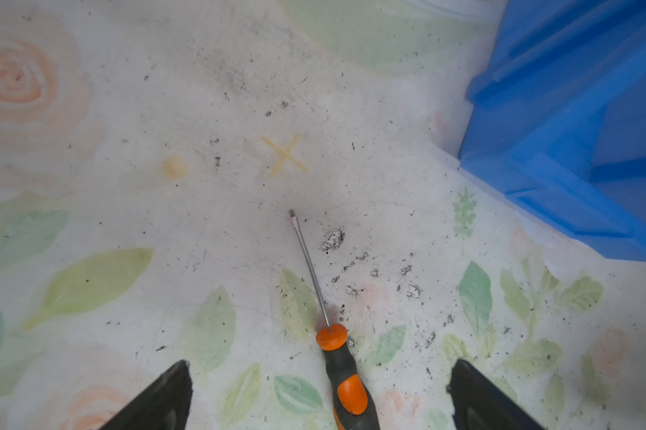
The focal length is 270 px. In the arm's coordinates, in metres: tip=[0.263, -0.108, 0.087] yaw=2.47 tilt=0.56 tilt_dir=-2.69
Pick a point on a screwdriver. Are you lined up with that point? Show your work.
Screwdriver: pixel (356, 419)
Where the gripper would land: (290, 319)
Offset right in the image ≈ 0.039 m
Offset up in the image ≈ -0.055 m
Image right, in the arm's axes = (cos(yaw), sin(yaw)) = (cos(2.47), sin(2.47)) = (-0.783, 0.622)
Image up, in the arm's axes = (-sin(yaw), cos(yaw)) = (-0.622, -0.783)
Move = offset right * image right + offset up * image up = 0.039 * (-0.783, 0.622) + (-0.055) * (-0.622, -0.783) = (0.004, 0.067) m
New position = tip + move = (0.263, -0.108) + (0.004, 0.067) = (0.267, -0.041) m
Distance to move = sqrt(0.004^2 + 0.067^2) = 0.067 m
Lined up (within 0.02 m)? 0.067 >= 0.02, so no
